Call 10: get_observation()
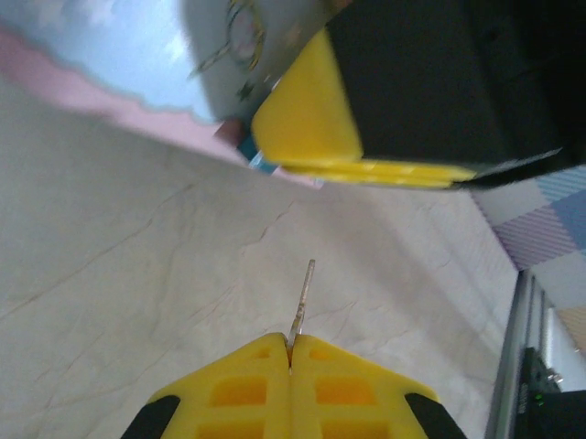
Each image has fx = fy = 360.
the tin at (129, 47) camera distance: 3.3 inches.
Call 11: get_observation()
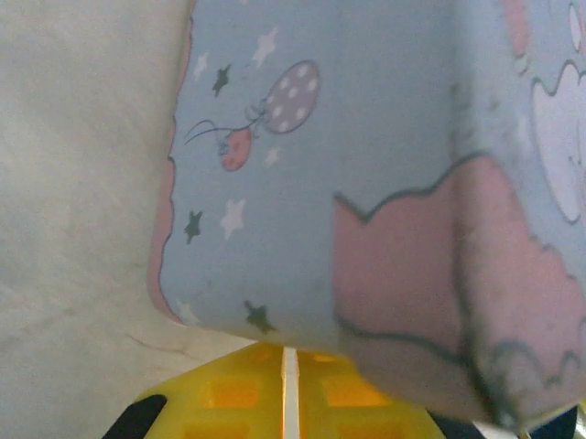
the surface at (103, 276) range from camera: 3.4 inches.
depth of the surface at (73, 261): 3.2 inches.
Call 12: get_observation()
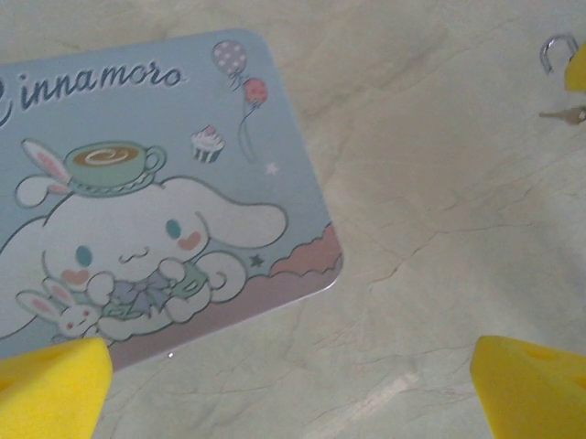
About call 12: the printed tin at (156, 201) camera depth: 5.8 inches.
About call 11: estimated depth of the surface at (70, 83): 3.2 inches.
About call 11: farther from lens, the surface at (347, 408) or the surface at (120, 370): The surface at (120, 370).
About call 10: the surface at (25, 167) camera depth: 6.0 inches.
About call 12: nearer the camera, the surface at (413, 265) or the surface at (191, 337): The surface at (191, 337).
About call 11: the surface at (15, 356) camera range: 2.9 inches.
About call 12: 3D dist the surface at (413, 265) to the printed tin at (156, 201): 7.2 inches.
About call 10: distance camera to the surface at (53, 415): 4.9 inches.
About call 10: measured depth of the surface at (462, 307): 14.7 inches.
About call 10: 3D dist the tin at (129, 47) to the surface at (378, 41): 2.3 inches.
